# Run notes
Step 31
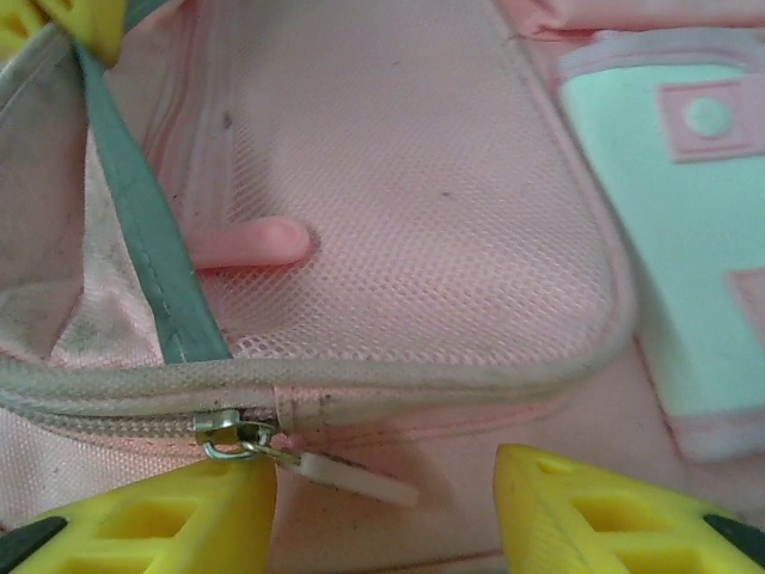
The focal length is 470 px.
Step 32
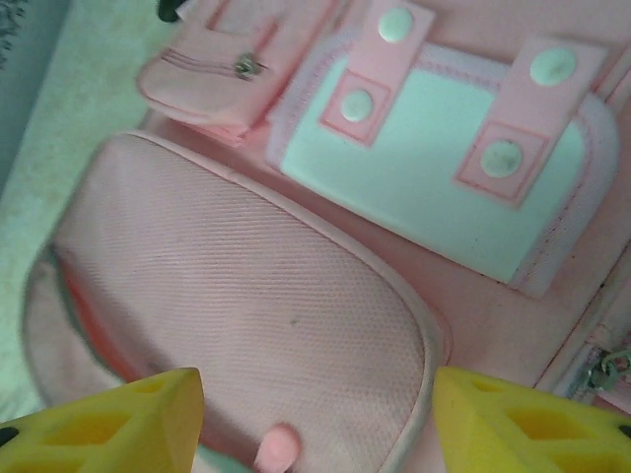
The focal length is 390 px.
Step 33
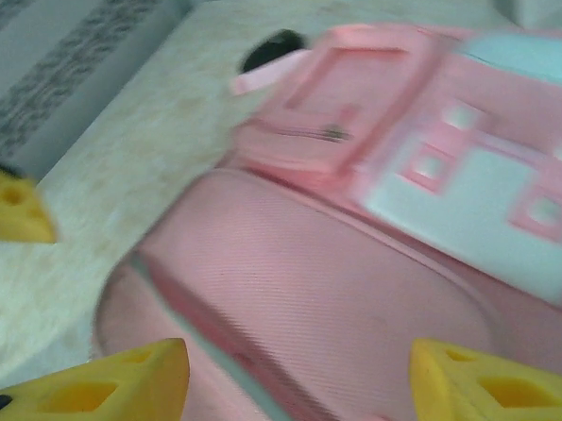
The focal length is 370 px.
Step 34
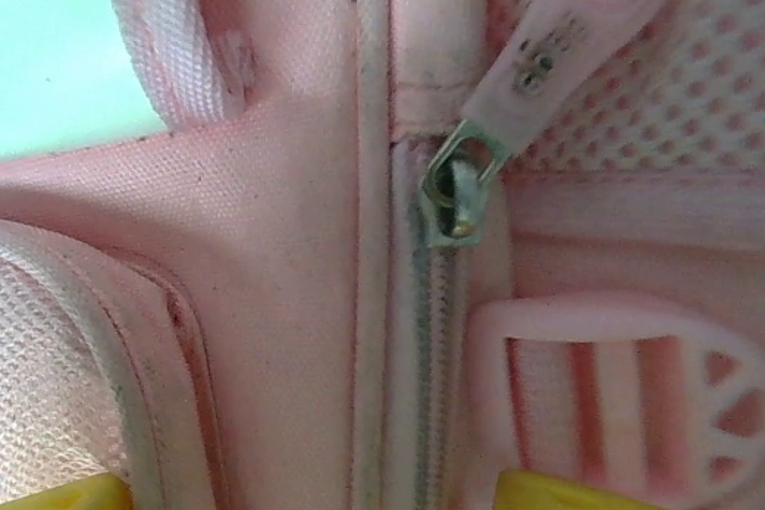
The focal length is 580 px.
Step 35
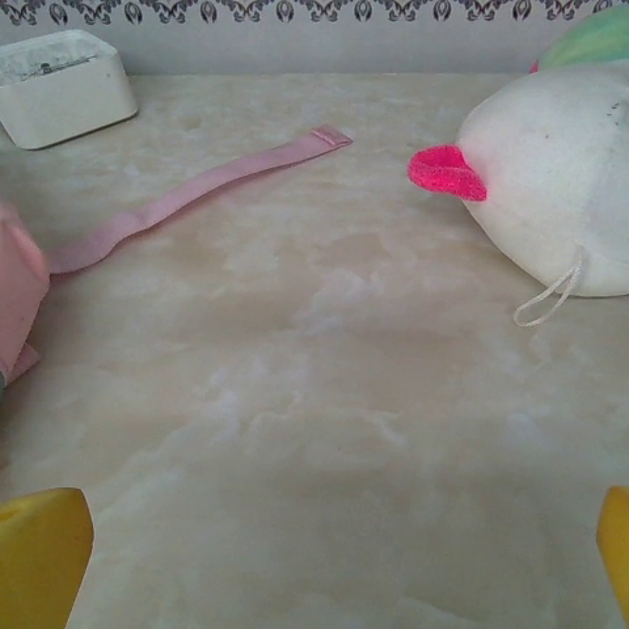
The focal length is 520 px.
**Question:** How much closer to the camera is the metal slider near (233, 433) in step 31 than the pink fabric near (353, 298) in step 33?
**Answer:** 9.8 centimeters

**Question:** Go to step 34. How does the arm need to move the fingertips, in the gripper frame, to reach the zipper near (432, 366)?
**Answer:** 1.7 centimeters right, 2.5 centimeters up, 0.2 centimeters forward

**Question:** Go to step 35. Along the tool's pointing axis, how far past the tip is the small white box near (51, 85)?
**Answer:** 29.3 centimeters

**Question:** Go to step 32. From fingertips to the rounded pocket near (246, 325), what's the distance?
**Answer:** 6.9 centimeters

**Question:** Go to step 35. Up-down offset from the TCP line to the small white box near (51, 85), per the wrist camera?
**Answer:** 6.5 centimeters up

